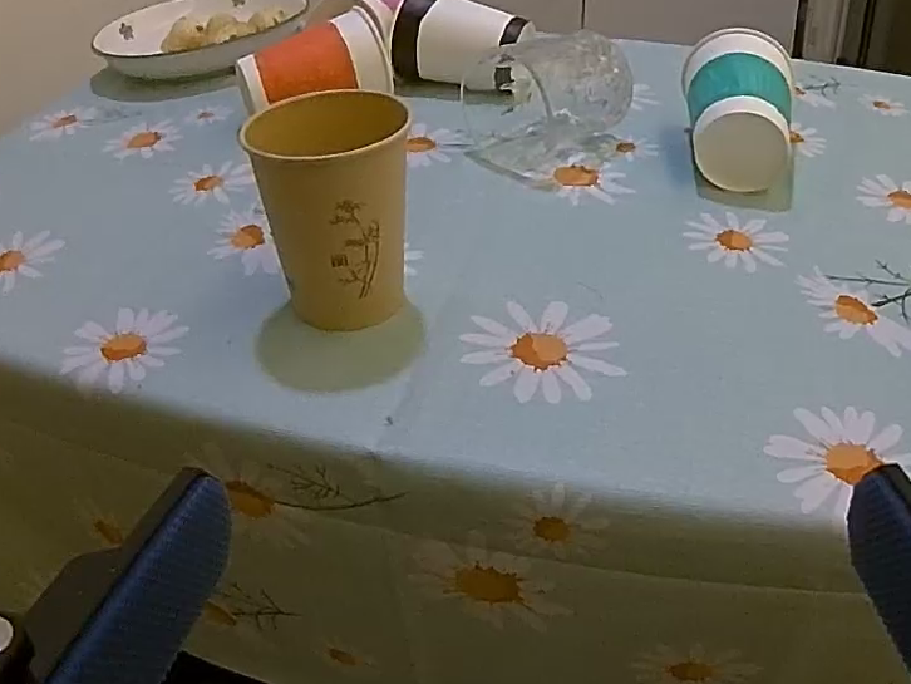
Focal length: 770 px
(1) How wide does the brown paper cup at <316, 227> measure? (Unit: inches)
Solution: 2.2 in
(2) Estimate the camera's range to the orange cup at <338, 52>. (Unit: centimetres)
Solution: 48.3 cm
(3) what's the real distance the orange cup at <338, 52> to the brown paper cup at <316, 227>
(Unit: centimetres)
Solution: 22.9 cm
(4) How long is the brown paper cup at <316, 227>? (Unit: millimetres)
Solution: 106 mm
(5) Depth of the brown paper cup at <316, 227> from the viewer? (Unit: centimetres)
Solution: 29.6 cm
